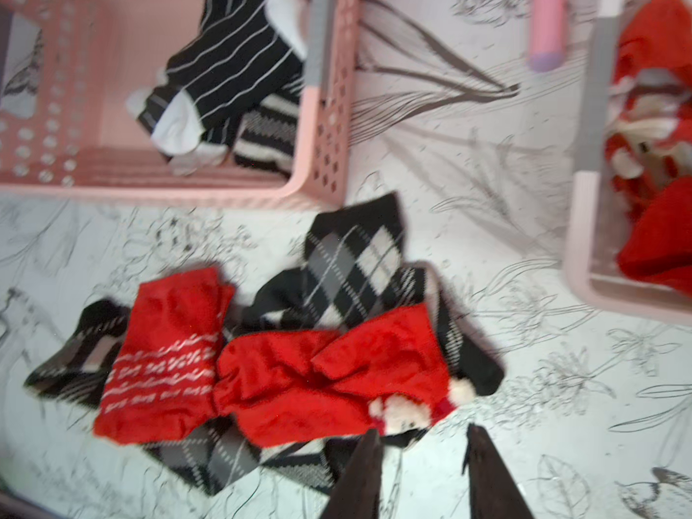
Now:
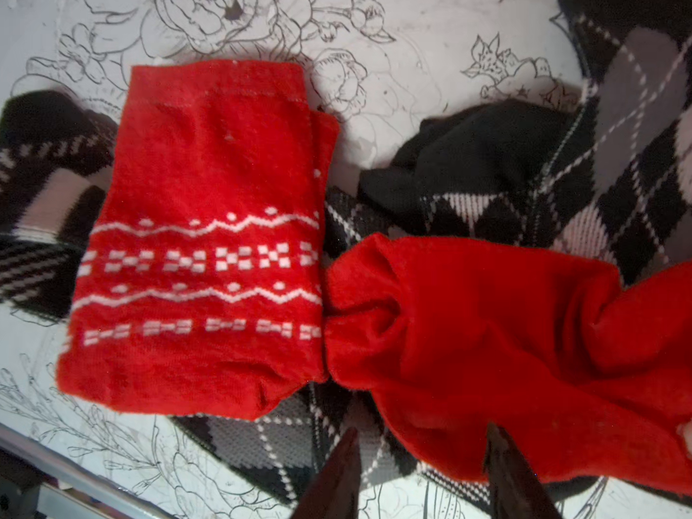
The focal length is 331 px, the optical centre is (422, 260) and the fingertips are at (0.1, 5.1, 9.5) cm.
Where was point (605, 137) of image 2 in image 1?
[323, 277]
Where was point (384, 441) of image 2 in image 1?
[243, 442]
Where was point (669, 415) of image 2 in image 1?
[365, 397]
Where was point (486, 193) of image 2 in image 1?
[280, 310]
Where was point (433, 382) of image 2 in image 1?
[255, 401]
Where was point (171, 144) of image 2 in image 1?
[153, 315]
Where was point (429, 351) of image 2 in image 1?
[252, 386]
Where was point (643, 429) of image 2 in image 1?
[345, 404]
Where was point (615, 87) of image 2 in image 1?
[316, 260]
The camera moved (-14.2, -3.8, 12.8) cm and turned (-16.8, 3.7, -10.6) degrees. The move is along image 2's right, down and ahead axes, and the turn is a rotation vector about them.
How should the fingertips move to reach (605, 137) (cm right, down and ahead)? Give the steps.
In image 1: (323, 277)
Lens distortion: small
Without the rotation = (323, 277) rotated by (16.8, -3.7, 10.6) degrees = (303, 156)
Shift in x = 303 - 605 = -302 px
Pixels from centre = 303 - 422 = -119 px
Depth = (focal length · move right - pixels from centre · move ahead) / shift = (331 · (-14.2) - (-119) · 12.8) / (-302) = (-4700.2 - (-1523.2)) / (-302) = -3177 / (-302) = 10.5 cm
Right of the camera ≈ 5.8 cm
Down from the camera ≈ -3.6 cm
From the fingertips = (right, down, depth) - fingertips = (5.8, -3.6, 10.5) - (0.1, 5.1, 9.5) = (5.7, -8.7, 1.0) cm
Between the fingers? no
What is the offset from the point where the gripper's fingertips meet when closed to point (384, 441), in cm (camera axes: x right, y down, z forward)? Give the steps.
In image 1: (243, 442)
Lens distortion: small
Without the rotation = (243, 442) rotated by (16.8, -3.7, 10.6) degrees = (213, 301)
Shift in x = 213 - 384 = -171 px
Pixels from centre = 213 - 422 = -209 px
Depth = (focal length · move right - pixels from centre · move ahead) / shift = (331 · (-14.2) - (-209) · 12.8) / (-171) = (-4700.2 - (-2675.2)) / (-171) = -2025 / (-171) = 11.8 cm
Right of the camera ≈ -1.4 cm
Down from the camera ≈ 6.1 cm
From the fingertips = (right, down, depth) - fingertips = (-1.4, 6.1, 11.8) - (0.1, 5.1, 9.5) = (-1.5, 1.0, 2.3) cm
Between the fingers? no
